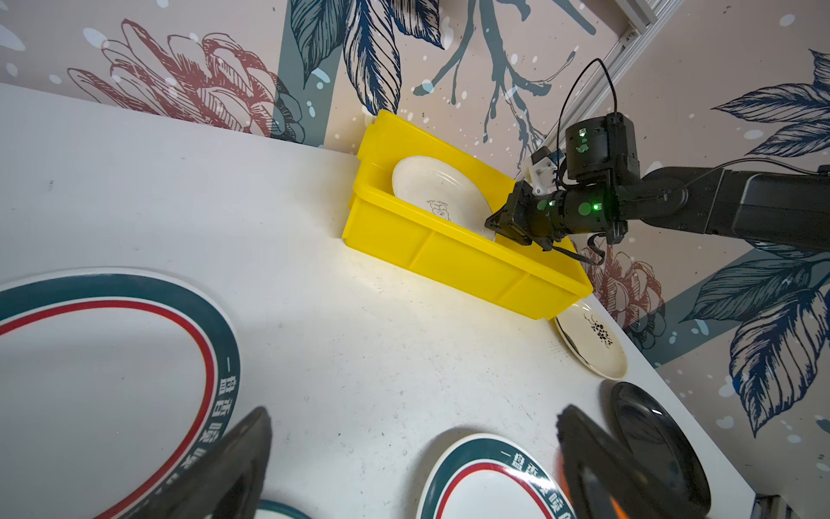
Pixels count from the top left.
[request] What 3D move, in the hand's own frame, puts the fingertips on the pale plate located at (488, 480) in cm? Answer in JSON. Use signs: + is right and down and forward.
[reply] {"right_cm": 7.4, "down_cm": 21.7, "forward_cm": 9.5}
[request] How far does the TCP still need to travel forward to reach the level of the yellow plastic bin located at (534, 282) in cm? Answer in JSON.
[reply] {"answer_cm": 28.7}
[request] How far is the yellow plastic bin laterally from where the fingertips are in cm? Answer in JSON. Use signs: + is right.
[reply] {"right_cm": 17.5}
